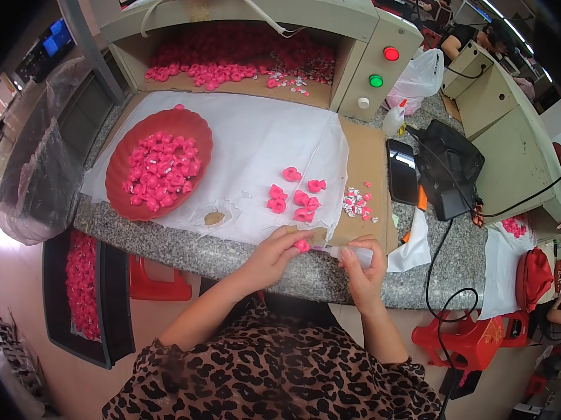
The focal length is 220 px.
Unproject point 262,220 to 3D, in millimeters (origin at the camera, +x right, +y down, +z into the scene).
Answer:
(-32, 19, 377)

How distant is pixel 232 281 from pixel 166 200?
198 millimetres

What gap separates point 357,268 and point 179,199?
331 mm

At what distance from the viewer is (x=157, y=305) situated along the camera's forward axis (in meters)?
1.229

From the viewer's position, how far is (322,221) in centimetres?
38.1

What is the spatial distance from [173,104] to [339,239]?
1.699 ft

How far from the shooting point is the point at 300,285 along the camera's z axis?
0.362 m

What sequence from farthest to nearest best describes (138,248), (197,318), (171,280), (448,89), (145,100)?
(171,280) → (448,89) → (145,100) → (138,248) → (197,318)

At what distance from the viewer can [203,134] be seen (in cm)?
42.9

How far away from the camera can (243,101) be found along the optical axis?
0.454 m

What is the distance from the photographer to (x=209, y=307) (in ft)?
0.965

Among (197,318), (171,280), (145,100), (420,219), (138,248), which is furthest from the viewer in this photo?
(171,280)

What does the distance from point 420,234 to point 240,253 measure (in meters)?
0.369

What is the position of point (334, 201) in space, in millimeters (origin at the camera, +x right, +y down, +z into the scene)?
(100, -16, 388)

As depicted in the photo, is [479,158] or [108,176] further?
[479,158]

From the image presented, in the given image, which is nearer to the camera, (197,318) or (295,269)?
(197,318)

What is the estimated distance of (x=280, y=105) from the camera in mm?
453

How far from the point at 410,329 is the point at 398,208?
3.614ft

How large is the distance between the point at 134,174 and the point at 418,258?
24.25 inches

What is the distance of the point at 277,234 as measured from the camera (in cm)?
33.3

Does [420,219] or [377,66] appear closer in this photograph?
[377,66]

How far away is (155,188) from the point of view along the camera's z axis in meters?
0.362

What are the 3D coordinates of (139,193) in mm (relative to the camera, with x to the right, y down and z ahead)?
(-279, -37, 359)
